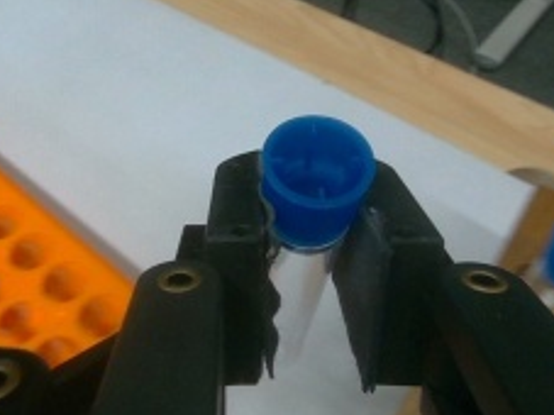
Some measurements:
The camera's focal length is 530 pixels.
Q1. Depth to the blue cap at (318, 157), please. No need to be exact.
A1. about 0.09 meters

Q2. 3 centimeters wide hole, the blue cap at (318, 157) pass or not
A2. yes

